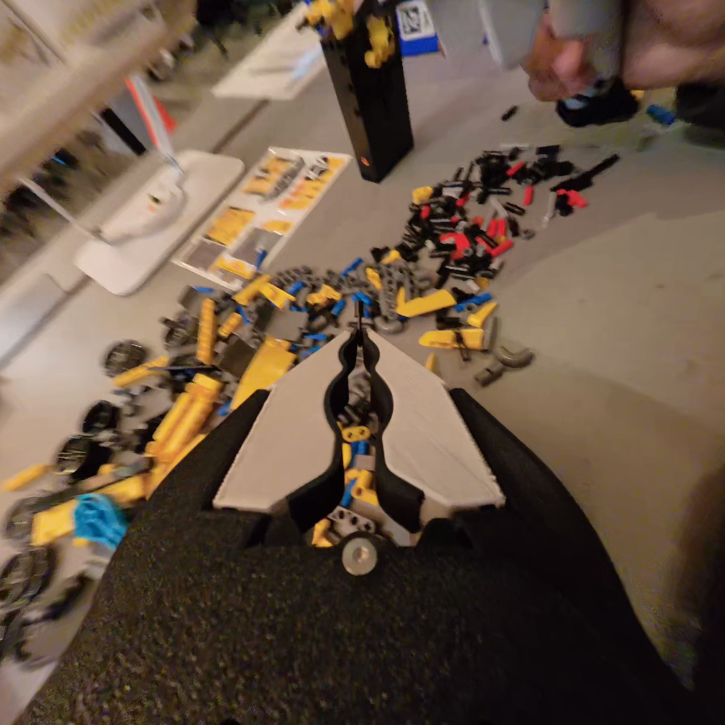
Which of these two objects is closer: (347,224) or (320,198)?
(347,224)

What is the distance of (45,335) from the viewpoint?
357 mm

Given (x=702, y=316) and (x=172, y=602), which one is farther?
(x=702, y=316)

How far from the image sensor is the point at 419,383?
0.099 m

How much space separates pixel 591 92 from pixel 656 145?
74 millimetres

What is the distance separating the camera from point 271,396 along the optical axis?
0.093m

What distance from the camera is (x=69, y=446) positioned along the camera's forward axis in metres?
0.236

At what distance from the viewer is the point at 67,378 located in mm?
309

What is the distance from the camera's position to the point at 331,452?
0.075 metres

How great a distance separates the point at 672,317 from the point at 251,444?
0.728 ft

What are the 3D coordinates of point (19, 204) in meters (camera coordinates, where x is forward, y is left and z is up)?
(2.621, 2.956, 1.365)

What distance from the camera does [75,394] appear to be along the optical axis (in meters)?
0.295

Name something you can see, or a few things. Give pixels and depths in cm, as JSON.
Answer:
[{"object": "thin black pin", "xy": [360, 310], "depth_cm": 20.8}, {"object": "grey table", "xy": [588, 392], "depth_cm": 16.3}]

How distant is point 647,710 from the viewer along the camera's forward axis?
0.124ft

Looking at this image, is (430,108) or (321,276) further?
(430,108)

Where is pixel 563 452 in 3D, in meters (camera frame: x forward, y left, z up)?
(0.155, -0.103, -0.046)

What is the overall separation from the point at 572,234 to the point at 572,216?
16mm

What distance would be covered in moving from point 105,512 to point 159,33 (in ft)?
1.280
